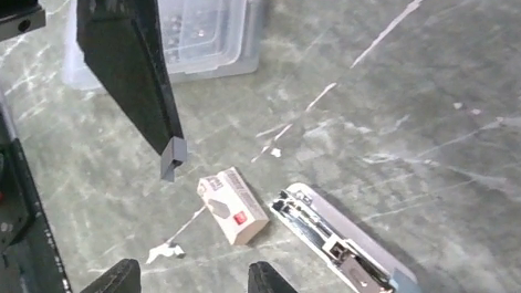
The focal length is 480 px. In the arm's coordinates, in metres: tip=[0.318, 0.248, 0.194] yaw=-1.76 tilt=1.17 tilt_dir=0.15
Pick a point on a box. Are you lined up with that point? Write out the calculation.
Box: pixel (228, 197)
Spot straight below the gripper: (364, 282)
Gap right in the image ≈ -0.104 m
Gap up in the image ≈ 0.063 m
Image right, in the arm's axes = (cos(yaw), sin(yaw)) = (cos(-1.76), sin(-1.76)) = (-0.188, -0.982)
Image up, in the arm's axes = (-sin(yaw), cos(yaw)) = (0.982, -0.188)
Move = gap right × image right + gap up × image up = -0.104 × (-0.188, -0.982) + 0.063 × (0.982, -0.188) = (0.081, 0.090) m
Goal = tip + move = (0.318, 0.248) + (0.081, 0.090) = (0.399, 0.338) m
Distance to move = √(0.081² + 0.090²) = 0.121 m
Lined up (within 0.02 m)? 0.121 ≥ 0.02, so no
